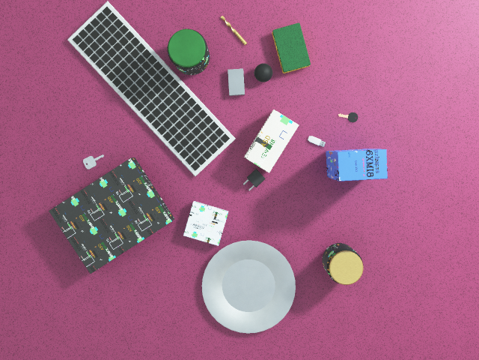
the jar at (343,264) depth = 1.4 meters
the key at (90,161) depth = 1.5 meters
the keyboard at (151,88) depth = 1.5 meters
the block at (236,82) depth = 1.5 meters
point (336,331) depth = 1.5 meters
